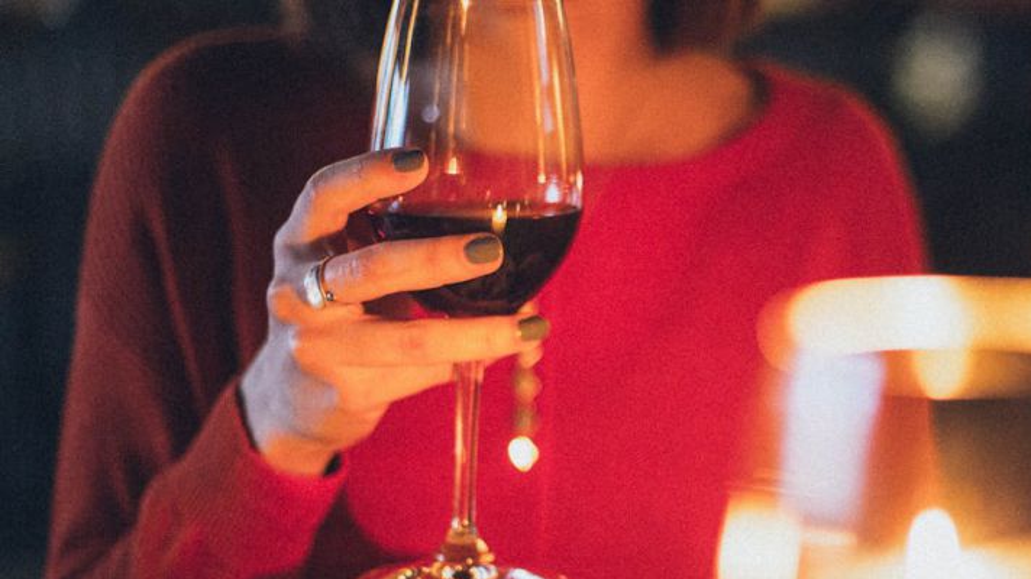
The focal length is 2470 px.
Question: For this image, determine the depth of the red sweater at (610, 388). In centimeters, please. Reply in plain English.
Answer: The distance between the lens and the red sweater at (610, 388) is 142.1 centimeters.

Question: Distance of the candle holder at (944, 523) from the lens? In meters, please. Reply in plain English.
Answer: The candle holder at (944, 523) appears at a camera distance of 0.601 meters.

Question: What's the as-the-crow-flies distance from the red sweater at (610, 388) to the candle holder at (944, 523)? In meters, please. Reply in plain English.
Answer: The actual distance between the red sweater at (610, 388) and the candle holder at (944, 523) is close to 0.829 meters.

